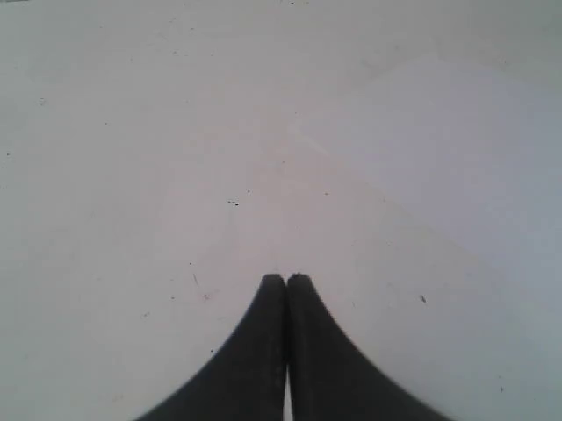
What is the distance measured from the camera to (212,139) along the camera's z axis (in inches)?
15.10

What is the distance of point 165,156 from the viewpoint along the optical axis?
36.8cm

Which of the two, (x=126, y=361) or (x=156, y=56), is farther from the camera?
(x=156, y=56)

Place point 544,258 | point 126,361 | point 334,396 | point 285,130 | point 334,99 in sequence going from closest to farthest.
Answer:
1. point 334,396
2. point 126,361
3. point 544,258
4. point 285,130
5. point 334,99

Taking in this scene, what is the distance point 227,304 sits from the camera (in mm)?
259

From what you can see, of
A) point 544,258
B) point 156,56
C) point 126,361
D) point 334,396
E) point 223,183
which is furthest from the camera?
point 156,56

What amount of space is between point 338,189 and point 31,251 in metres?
0.22

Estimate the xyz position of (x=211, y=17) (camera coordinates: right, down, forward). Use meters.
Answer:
(-0.090, -0.228, 0.569)

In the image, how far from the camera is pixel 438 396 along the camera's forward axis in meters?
0.21

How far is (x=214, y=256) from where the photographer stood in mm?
286

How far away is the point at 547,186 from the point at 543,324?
12.2 centimetres

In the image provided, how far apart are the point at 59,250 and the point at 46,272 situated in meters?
0.02

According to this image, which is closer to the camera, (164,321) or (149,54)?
(164,321)

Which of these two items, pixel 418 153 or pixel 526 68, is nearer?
pixel 418 153

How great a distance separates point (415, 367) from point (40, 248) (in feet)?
0.82

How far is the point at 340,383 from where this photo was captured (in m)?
0.07

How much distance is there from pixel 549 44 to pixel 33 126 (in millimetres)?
538

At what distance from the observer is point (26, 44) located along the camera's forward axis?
0.54 m

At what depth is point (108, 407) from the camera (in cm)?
22.0

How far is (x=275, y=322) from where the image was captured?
0.293 ft

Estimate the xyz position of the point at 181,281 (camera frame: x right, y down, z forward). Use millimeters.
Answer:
(-62, 57, 273)

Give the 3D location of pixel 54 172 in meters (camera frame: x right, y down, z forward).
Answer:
(-0.186, -0.015, 0.359)

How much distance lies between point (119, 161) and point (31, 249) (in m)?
0.10
